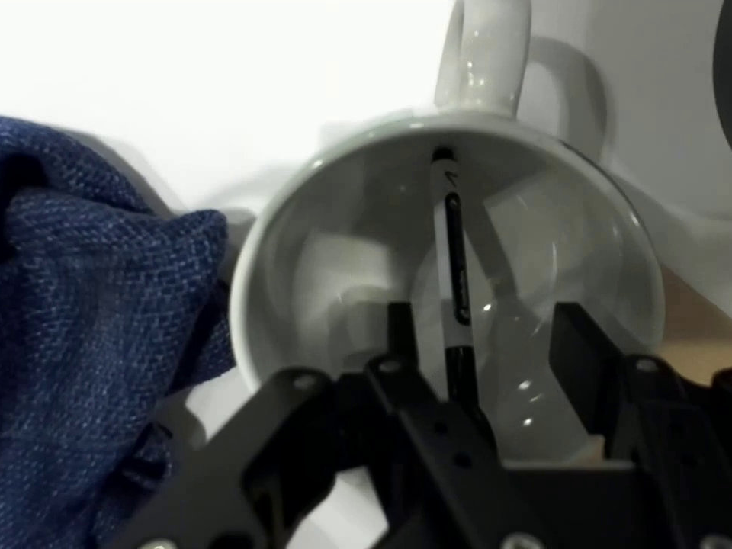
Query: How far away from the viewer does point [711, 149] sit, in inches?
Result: around 8.5in
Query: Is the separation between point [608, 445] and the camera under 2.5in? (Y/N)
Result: N
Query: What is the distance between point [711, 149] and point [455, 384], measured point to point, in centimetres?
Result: around 14.3cm
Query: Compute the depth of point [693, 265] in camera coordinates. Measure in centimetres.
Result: around 23.4cm
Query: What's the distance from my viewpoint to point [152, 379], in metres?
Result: around 0.202m
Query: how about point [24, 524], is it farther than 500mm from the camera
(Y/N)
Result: N
